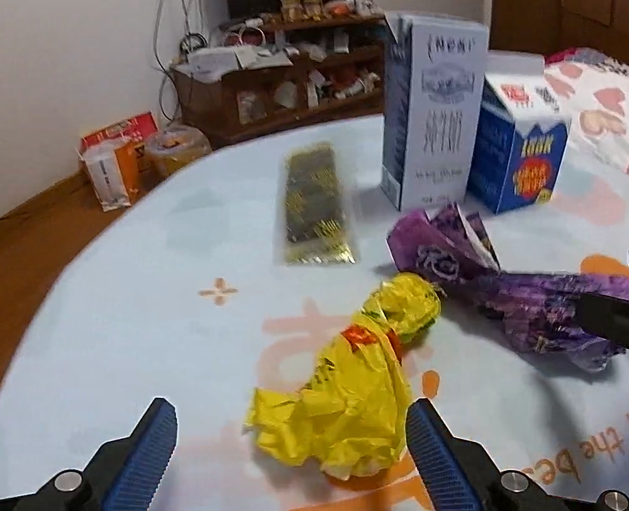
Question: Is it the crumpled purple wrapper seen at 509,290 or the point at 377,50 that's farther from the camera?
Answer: The point at 377,50

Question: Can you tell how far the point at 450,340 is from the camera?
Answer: About 17.3 centimeters

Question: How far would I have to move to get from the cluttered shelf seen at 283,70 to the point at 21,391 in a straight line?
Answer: About 169.9 centimeters

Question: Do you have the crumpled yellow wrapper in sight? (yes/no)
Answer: Yes

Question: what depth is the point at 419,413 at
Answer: About 9.9 centimeters

